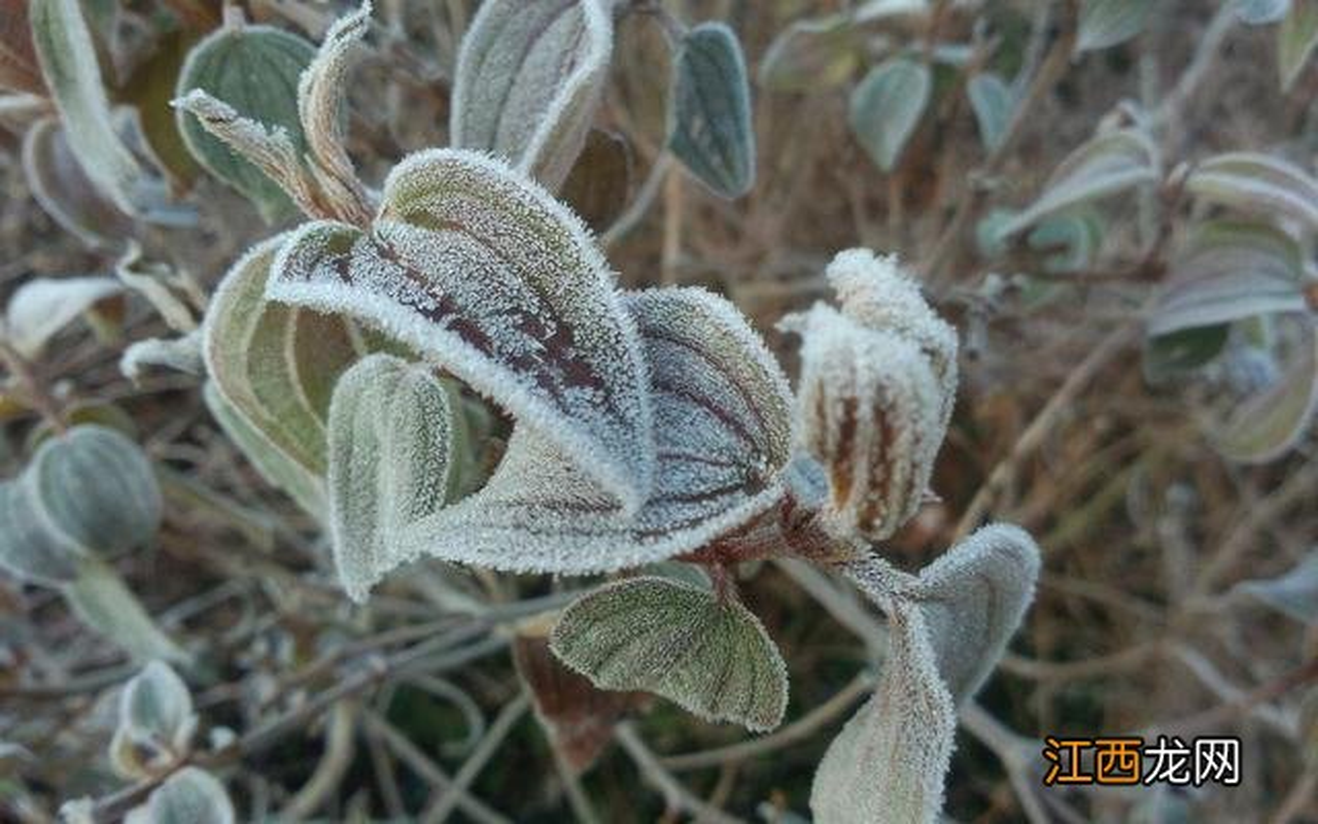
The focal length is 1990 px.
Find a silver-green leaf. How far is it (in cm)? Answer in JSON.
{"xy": [676, 649], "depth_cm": 27.6}
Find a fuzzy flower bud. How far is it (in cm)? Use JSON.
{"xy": [874, 392], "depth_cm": 21.1}
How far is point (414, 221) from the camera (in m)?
0.260
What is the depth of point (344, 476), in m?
0.277
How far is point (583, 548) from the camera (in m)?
0.237
